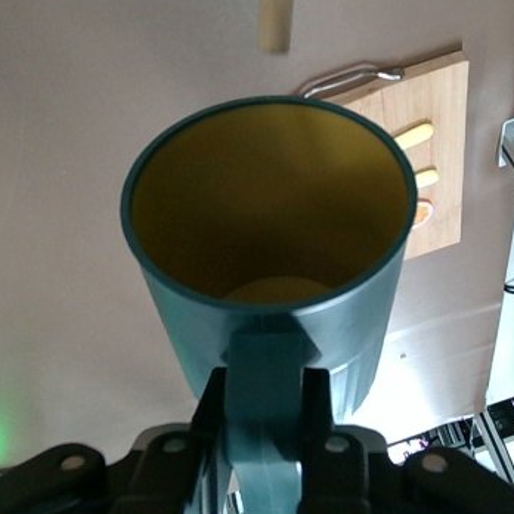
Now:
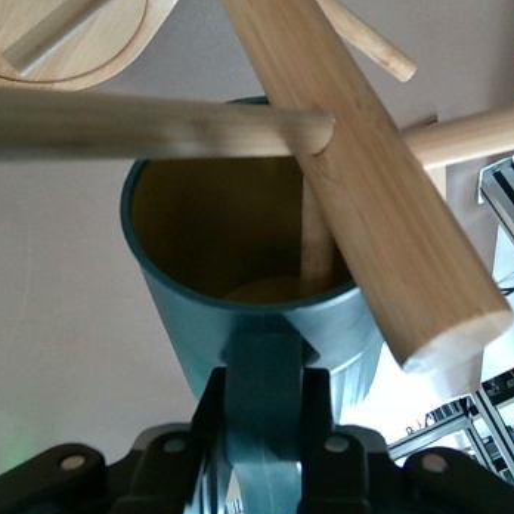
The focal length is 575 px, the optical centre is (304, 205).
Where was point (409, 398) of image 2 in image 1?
[409, 407]
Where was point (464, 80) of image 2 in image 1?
[493, 3]
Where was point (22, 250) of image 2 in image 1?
[15, 123]
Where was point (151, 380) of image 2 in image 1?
[139, 322]
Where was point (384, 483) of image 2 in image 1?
on the gripper
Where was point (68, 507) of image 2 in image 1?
on the gripper
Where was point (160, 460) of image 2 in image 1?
on the gripper
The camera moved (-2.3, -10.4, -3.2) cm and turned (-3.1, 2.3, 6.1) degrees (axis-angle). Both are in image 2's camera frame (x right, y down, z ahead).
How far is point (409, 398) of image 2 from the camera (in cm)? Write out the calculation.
In image 1: (409, 407)
Lens distortion: small
Corrected for the turn = (409, 407) rotated by (3.1, -2.3, -6.1) degrees = (402, 361)
Disparity in y = 361 − 398 = -37 px
Pixels from centre = 361 − 205 = 156 px
Depth = (focal length × move down − pixels from centre × move ahead) ÷ disparity = (575 × (-10.4) − 156 × (-3.2)) ÷ (-37) = (-5980 − (-499.2)) ÷ (-37) = -5480.8 ÷ (-37) = 148.1 cm
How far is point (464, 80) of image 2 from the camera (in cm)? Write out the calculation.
In image 1: (493, 3)
Lens distortion: small
Corrected for the turn = (493, 3) rotated by (3.1, -2.3, -6.1) degrees = (447, -48)
Disparity in y = -48 − 80 = -128 px
Pixels from centre = -48 − 205 = -253 px
Depth = (focal length × move down − pixels from centre × move ahead) ÷ disparity = (575 × (-10.4) − (-253) × (-3.2)) ÷ (-128) = (-5980 − 809.6) ÷ (-128) = -6789.6 ÷ (-128) = 53.0 cm
